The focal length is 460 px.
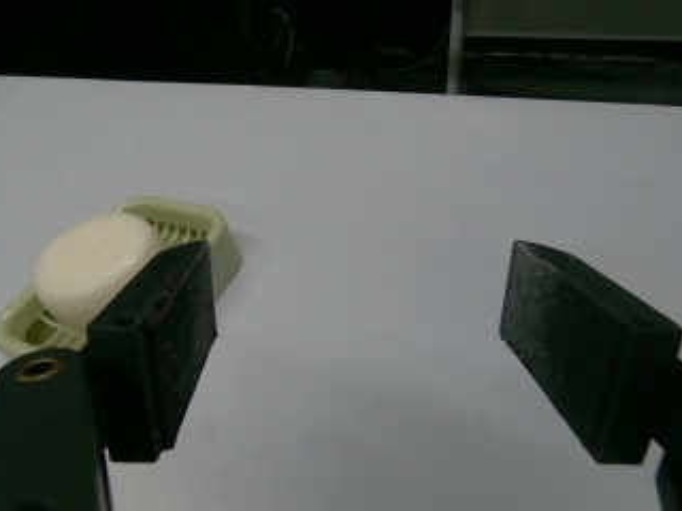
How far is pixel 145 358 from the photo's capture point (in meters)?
0.067

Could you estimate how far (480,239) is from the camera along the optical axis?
0.275 metres

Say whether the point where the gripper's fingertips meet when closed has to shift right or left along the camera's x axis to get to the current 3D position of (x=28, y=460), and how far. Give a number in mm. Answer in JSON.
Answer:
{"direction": "left", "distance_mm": 38}

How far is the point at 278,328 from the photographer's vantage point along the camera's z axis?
9.69 inches

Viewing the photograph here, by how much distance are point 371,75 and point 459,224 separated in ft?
5.064

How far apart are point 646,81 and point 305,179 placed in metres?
1.693

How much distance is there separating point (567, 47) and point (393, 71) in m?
0.627

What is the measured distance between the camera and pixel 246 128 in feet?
1.306

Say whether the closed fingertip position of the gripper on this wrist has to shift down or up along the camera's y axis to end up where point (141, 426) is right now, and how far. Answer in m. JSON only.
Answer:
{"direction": "down", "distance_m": 0.019}

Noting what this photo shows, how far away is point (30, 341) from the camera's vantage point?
0.234m

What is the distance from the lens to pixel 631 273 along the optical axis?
0.247m

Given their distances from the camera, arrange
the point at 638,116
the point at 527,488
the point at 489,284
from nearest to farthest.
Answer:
the point at 527,488, the point at 489,284, the point at 638,116

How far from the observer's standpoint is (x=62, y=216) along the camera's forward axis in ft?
1.124

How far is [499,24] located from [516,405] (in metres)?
1.492

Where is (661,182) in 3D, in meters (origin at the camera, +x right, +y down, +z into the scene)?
(0.198, -0.046, 0.294)

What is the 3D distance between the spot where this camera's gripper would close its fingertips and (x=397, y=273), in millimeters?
154

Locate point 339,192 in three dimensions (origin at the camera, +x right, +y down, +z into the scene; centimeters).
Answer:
(-0.1, -4.3, 32.1)

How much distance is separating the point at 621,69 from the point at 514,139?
1.653 metres

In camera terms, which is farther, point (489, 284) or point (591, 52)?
point (591, 52)

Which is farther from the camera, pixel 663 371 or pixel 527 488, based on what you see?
pixel 527 488

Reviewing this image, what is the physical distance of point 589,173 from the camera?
12.06 inches

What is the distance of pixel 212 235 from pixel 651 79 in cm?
181.6

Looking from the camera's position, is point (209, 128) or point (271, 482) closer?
point (271, 482)

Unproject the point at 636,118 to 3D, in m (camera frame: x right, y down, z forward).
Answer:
(0.215, -0.100, 0.345)

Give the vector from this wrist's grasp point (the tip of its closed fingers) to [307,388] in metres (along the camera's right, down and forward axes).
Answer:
(-0.020, 0.057, 0.107)

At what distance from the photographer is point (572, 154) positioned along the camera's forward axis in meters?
0.322

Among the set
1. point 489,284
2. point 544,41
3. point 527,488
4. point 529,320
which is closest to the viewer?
point 529,320
